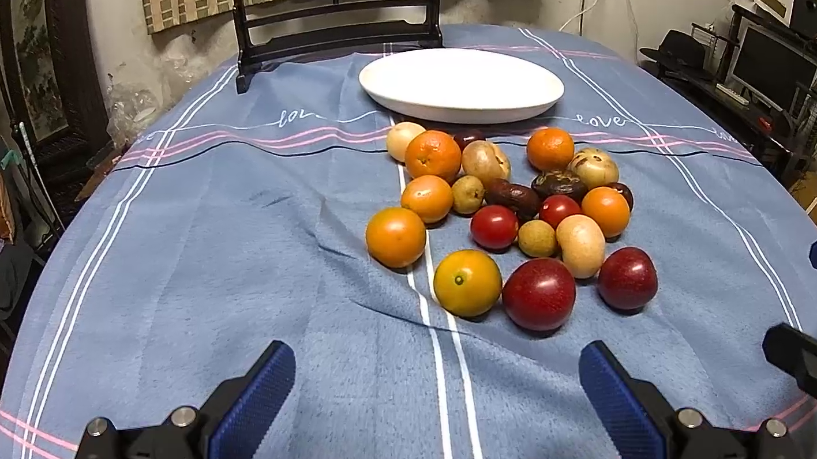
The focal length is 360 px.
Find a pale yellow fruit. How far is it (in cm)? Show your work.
Pixel: (401, 132)
Edge pixels: (390, 155), (412, 122)
Size in pixels = √((412 - 390)² + (155 - 122)²) = 40 px
Physical size ≈ 3.6 cm
Depth = focal length × physical size / size in pixels = 360 × 3.6 / 40 = 32.4 cm
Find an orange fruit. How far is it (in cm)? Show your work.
Pixel: (395, 233)
Edge pixels: (365, 237), (426, 237)
Size in pixels = 426 - 365 = 61 px
Physical size ≈ 3.8 cm
Depth = focal length × physical size / size in pixels = 360 × 3.8 / 61 = 22.4 cm
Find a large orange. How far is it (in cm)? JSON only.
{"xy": [549, 150], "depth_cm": 29.4}
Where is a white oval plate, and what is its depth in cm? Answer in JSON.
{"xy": [450, 85], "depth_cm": 44.9}
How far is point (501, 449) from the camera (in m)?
0.139
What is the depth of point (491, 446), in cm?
14.1
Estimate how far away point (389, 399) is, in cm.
16.3
